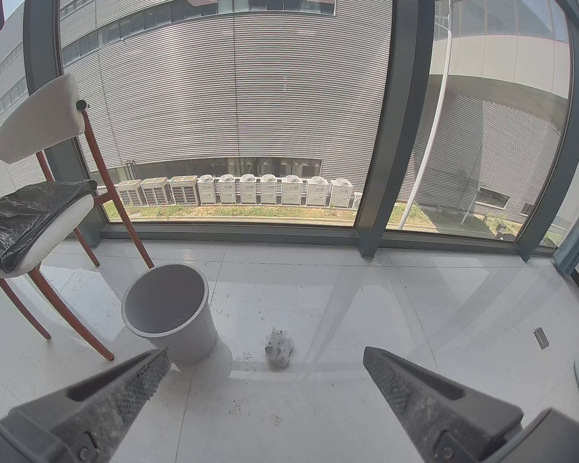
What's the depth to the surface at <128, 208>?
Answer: Approx. 0.91 metres.
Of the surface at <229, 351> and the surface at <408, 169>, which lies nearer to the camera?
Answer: The surface at <229, 351>.
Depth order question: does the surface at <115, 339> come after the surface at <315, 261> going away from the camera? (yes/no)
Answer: No.
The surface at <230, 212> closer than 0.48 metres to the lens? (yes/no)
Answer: No.
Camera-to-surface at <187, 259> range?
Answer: Approx. 0.85 metres.
